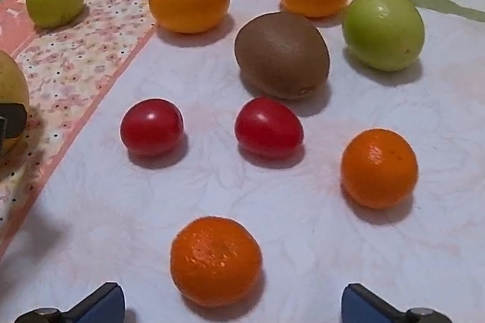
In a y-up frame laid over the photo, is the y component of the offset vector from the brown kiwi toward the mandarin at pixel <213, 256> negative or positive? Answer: Negative.
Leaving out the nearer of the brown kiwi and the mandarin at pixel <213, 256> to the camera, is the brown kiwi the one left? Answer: Yes.
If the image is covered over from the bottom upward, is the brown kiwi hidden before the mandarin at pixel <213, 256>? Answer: No.
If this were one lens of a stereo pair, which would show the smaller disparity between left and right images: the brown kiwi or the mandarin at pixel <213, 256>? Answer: The brown kiwi.
